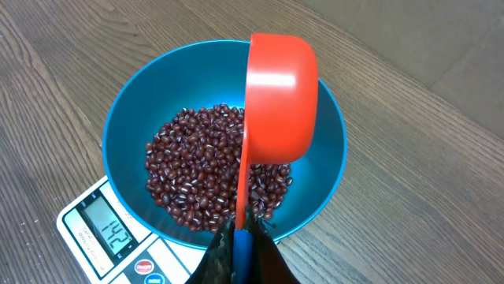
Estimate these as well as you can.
For alignment with the blue bowl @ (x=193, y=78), the direction of travel is left.
Of the white scale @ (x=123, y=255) and the orange scoop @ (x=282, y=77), the one the claw is nearest to is the orange scoop.
Ignoring sideways offset, the blue bowl is ahead of the fingertips along the tool axis by 16.4cm.
Aiming the end effector at the blue bowl requires, in the camera image, a move up.
